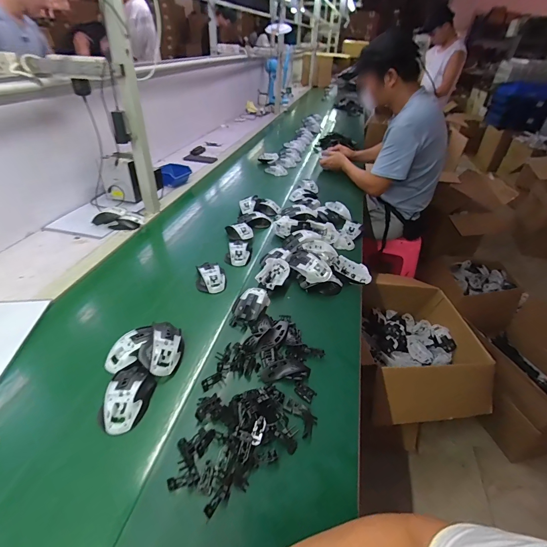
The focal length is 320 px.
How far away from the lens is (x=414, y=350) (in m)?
1.146

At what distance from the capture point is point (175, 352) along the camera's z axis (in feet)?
1.990

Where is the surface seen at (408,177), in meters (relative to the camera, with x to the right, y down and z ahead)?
(0.525, -0.371, 1.233)

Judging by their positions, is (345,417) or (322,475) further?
(345,417)

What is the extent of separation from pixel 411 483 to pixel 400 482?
0.098 metres

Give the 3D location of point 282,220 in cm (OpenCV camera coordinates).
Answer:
(2.6, -16.2, 96.7)

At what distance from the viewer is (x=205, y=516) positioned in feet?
1.388

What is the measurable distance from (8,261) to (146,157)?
466mm

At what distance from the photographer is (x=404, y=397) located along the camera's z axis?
36.93 inches

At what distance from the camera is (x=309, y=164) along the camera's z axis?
1.541 m

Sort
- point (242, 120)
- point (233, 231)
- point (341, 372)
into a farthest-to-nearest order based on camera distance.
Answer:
point (242, 120) → point (233, 231) → point (341, 372)

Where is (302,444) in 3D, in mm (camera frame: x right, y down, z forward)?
(48, 275, 512)

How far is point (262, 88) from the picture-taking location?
2517mm

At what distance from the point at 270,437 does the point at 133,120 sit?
2.900ft

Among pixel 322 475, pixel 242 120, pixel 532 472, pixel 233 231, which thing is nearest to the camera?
pixel 322 475

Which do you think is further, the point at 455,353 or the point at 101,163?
the point at 455,353

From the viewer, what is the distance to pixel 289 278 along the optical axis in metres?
0.833

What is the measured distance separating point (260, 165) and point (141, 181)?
2.201 feet

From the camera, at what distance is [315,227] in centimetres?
100.4

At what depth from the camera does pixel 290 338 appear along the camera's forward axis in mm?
671

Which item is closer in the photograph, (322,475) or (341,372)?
(322,475)

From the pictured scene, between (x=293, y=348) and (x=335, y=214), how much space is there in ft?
1.941

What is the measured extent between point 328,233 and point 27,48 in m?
1.572
